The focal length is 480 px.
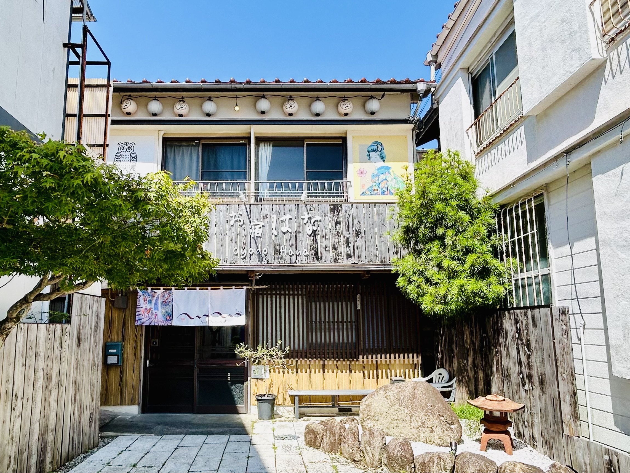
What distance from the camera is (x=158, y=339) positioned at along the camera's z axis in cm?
1090

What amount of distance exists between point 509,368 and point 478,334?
114cm

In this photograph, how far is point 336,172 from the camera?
12.6m

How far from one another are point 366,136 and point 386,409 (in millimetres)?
7080

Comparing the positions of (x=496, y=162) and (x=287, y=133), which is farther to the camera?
(x=287, y=133)

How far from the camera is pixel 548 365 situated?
720 cm

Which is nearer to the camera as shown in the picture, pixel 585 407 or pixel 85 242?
pixel 85 242

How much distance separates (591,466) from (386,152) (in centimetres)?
820

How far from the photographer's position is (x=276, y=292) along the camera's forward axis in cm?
1115

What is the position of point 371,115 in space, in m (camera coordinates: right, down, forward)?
(1.43, -3.11, 12.45)

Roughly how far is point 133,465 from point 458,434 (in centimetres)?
502

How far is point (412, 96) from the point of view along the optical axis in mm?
12526

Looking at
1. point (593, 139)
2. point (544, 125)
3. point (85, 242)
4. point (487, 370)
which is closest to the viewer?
point (85, 242)

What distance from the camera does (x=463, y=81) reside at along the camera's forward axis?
10.5m

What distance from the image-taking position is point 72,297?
23.9 ft

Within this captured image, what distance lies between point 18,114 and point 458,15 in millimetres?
8672

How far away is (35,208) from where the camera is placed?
374 cm

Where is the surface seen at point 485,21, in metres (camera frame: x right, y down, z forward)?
(3.13, -3.97, 9.15)

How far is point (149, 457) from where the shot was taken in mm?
7275

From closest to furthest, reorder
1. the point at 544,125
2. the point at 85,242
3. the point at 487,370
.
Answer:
1. the point at 85,242
2. the point at 544,125
3. the point at 487,370

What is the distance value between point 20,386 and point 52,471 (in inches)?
57.8

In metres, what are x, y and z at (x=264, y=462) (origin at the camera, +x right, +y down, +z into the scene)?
(-0.76, 3.38, 7.15)
